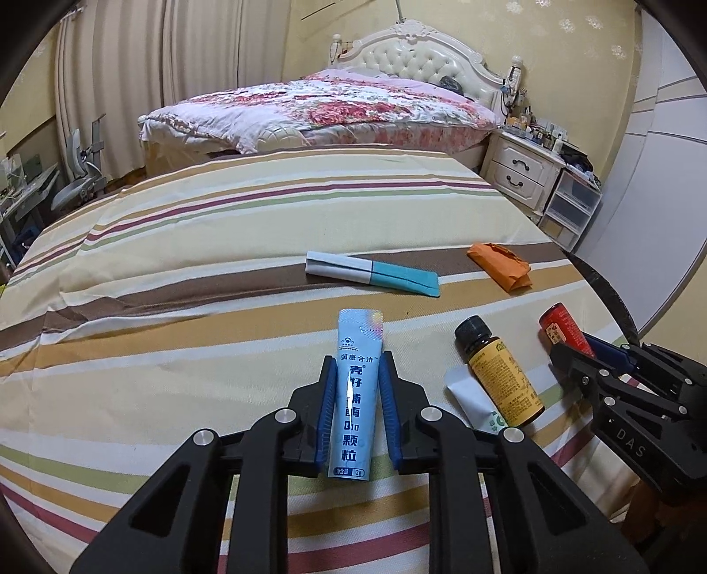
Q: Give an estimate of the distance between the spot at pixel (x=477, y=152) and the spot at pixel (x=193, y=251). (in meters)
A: 1.760 meters
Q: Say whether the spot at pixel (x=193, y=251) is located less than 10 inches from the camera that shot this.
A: yes
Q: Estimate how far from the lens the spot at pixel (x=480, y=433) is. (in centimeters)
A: 7.1 centimeters
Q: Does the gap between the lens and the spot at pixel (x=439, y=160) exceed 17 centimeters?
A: yes
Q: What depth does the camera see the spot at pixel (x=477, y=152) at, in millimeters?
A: 1425 millimeters
